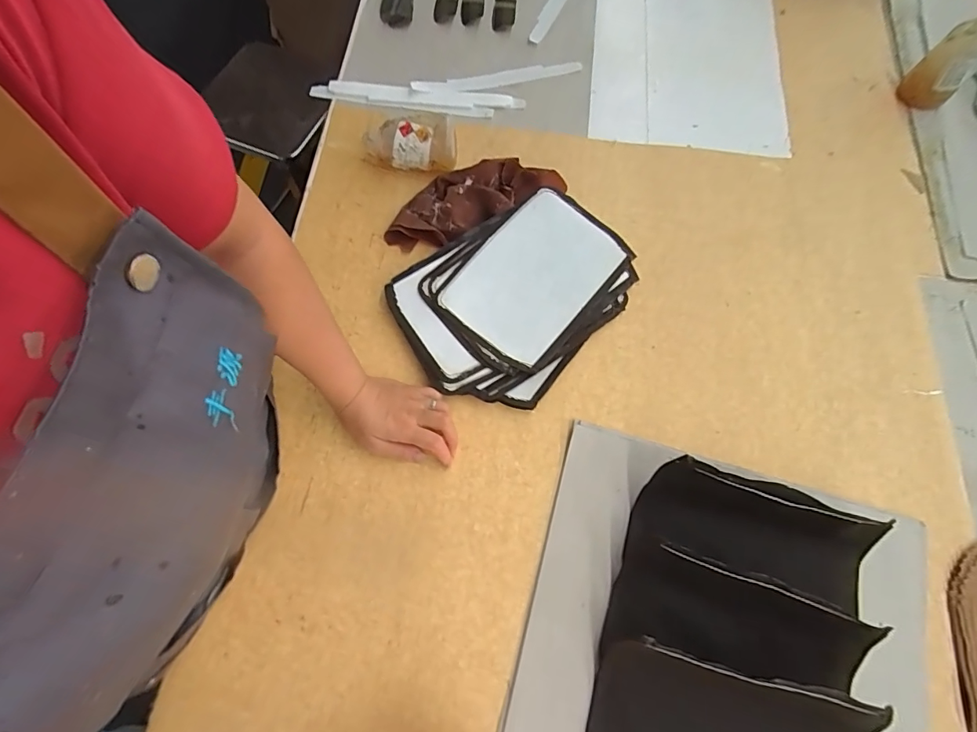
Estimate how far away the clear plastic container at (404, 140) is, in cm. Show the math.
Edge pixels: (364, 142), (456, 142)
Real span ≈ 12.0 cm
Apparent span = 456 − 364 = 92 px
Focal length ≈ 460 px
Depth = focal length × real span / apparent span = 460 × 12.0 / 92 = 60.0 cm
